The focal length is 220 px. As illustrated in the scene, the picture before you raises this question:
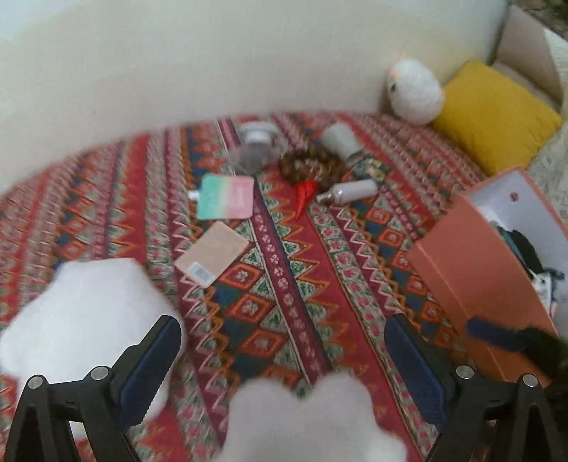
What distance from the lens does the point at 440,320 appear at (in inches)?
7.90

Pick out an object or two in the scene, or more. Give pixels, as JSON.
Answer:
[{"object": "orange box", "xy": [475, 280]}, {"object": "red patterned cloth", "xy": [295, 284]}, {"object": "grey cup", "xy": [340, 140]}, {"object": "tan card", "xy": [213, 253]}, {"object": "white fluffy cushion", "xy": [85, 313]}, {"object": "small silver bottle", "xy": [350, 189]}]

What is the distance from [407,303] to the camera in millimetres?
211

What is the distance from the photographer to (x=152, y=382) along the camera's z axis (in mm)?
59

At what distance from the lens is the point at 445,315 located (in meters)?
0.20
